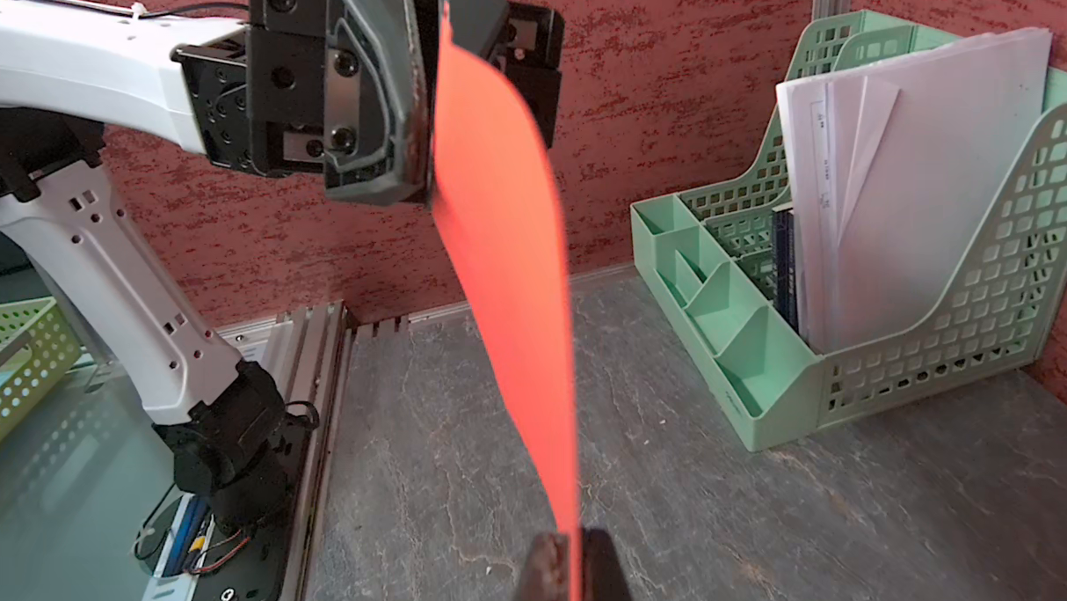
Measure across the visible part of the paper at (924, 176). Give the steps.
Actual size ≈ 21.9 cm
Edges: (912, 53), (937, 299)
Size in the image = √((937 - 912)² + (299 - 53)²) = 247 px
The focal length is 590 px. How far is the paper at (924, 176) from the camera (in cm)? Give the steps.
Depth = focal length × actual size / size in the image = 590 × 21.9 / 247 = 52.3 cm
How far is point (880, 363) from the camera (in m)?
0.549
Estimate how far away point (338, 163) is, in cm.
17.4
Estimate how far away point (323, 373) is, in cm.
71.2
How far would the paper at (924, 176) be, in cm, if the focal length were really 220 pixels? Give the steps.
Depth = focal length × actual size / size in the image = 220 × 21.9 / 247 = 19.5 cm
